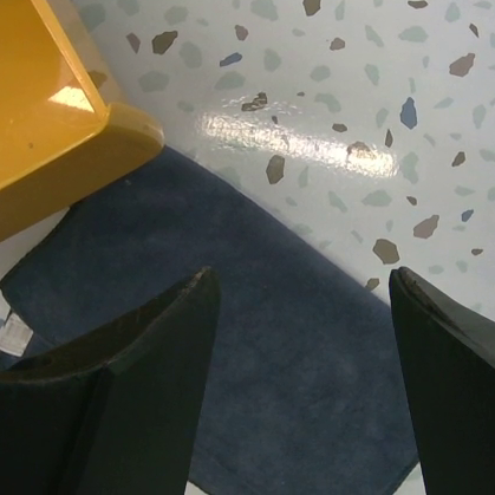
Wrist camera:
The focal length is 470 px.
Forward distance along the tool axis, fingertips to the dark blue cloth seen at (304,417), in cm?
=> 1.8 centimetres.
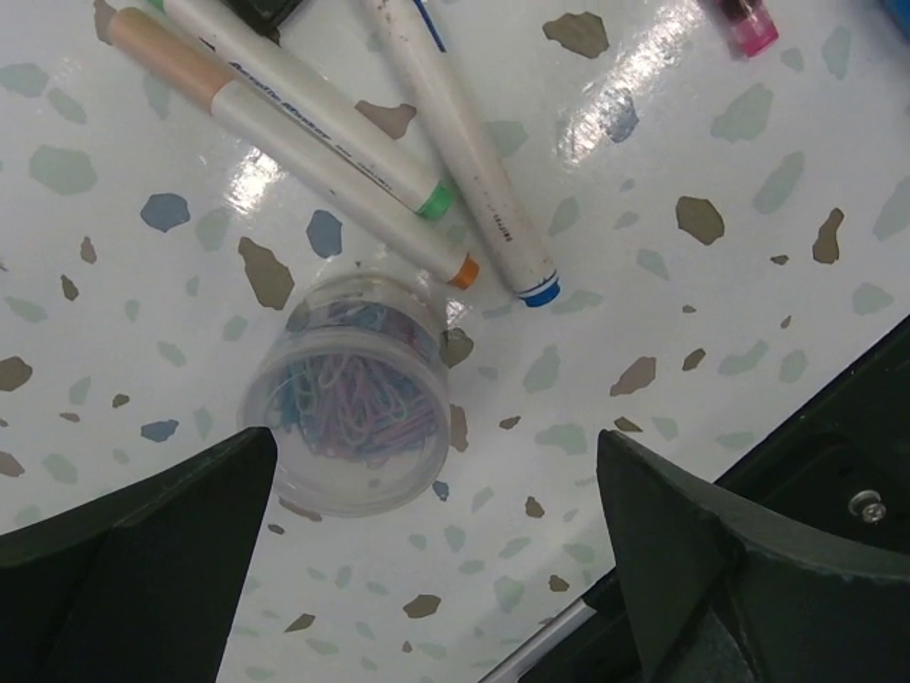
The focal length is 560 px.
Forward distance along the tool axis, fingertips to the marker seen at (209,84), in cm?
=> 7.9 centimetres.
